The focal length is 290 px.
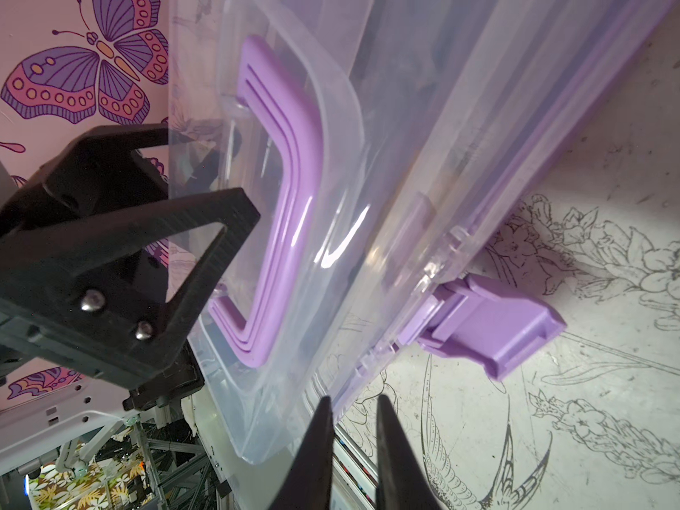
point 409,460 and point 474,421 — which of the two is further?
point 474,421

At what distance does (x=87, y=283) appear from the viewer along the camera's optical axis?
105 mm

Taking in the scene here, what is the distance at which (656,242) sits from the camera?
4.57 inches

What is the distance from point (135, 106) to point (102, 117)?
0.06 meters

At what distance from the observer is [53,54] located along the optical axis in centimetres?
45.2

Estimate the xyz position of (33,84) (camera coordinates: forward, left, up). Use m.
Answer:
(0.452, 0.463, 0.241)

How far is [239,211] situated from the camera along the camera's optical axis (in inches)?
4.61

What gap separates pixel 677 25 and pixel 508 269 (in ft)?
0.36

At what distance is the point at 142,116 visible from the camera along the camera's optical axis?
54.9 cm

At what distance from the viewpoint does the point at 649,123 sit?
11.0 centimetres

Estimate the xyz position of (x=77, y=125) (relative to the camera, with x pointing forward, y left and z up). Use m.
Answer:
(0.499, 0.440, 0.204)

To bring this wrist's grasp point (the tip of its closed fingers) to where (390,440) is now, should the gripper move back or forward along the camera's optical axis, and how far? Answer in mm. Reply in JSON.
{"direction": "back", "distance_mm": 22}

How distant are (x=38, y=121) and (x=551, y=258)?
2.283ft

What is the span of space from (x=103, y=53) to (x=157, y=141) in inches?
19.14

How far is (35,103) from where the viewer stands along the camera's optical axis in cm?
46.0

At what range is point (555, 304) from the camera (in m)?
0.15

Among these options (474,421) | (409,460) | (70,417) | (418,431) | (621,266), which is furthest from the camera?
(70,417)

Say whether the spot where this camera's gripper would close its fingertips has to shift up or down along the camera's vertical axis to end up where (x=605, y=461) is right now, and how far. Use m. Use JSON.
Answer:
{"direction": "down", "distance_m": 0.052}

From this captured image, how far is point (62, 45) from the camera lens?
1.489 feet

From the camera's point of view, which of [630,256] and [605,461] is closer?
[630,256]

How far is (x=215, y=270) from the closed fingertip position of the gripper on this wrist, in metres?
0.07

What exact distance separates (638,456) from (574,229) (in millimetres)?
108

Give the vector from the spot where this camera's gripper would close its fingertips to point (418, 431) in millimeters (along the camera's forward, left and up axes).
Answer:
(143, -61, -88)

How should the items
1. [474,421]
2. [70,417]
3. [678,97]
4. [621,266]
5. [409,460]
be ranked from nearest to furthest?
[409,460]
[678,97]
[621,266]
[474,421]
[70,417]

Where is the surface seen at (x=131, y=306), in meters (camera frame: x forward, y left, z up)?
(0.115, 0.080, -0.018)

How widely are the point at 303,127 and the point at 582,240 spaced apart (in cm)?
14.3
